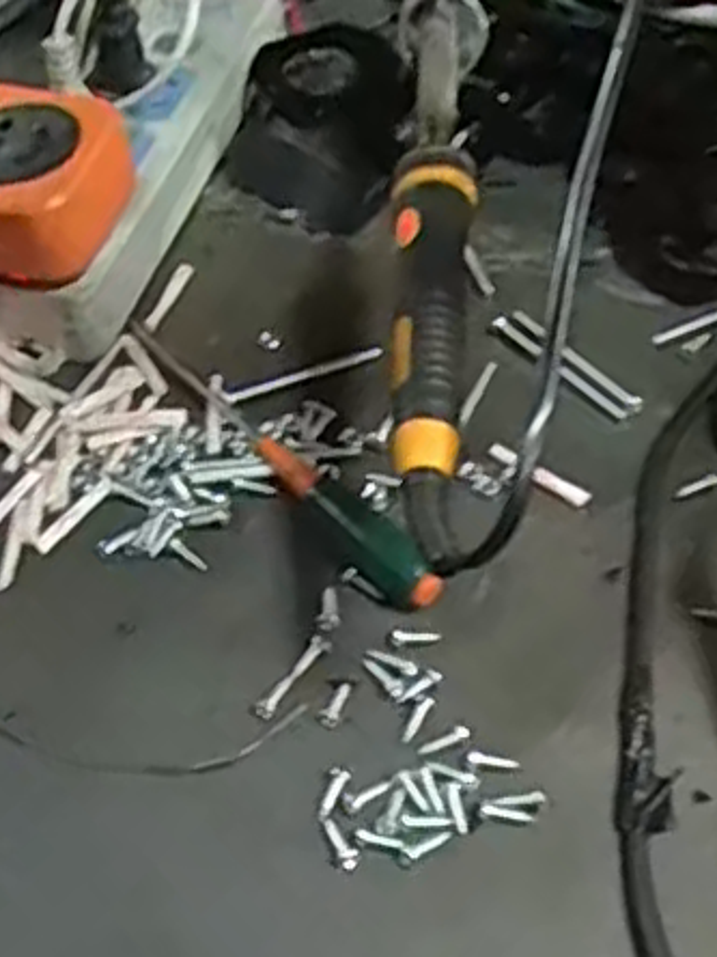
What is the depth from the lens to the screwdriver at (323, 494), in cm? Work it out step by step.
Opposite edges: (139, 322), (406, 611)
Real size across the line of sight ≈ 12.7 cm
Size in pixels = √((406 − 139)² + (611 − 322)²) = 393 px
Focal length ≈ 1210 px
Depth = focal length × real size / size in pixels = 1210 × 12.7 / 393 = 39.1 cm
